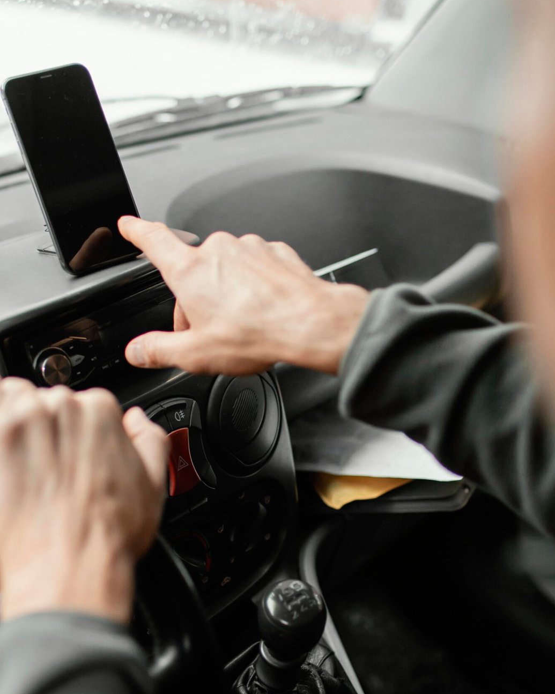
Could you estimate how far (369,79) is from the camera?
1.85 m

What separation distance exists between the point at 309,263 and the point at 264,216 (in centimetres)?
10

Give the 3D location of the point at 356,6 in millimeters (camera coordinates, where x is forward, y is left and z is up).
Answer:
(1758, -155, 673)

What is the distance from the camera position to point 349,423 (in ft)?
4.02

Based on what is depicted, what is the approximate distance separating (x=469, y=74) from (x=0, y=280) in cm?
114

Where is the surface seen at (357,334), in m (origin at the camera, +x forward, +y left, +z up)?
(0.70, -0.06, 0.01)

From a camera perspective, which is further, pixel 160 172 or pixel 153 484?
pixel 160 172

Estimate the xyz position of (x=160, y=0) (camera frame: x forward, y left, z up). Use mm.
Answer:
(1435, 191, 563)

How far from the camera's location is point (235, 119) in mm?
1601

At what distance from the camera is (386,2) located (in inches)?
69.6

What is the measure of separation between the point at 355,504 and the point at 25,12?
0.84 metres

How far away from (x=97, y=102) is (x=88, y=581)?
607mm

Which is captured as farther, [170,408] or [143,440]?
[170,408]

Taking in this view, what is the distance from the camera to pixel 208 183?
4.28ft

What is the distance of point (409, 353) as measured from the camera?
0.69m

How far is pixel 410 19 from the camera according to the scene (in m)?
1.79

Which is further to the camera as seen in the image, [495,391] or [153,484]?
[495,391]

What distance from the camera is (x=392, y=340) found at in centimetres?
68

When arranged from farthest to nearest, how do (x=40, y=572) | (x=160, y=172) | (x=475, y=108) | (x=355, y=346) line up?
1. (x=475, y=108)
2. (x=160, y=172)
3. (x=355, y=346)
4. (x=40, y=572)

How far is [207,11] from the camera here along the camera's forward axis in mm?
1527

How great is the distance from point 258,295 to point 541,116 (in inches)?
15.3

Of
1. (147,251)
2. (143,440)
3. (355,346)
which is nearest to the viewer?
(143,440)

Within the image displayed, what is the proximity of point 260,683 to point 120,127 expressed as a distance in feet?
2.91
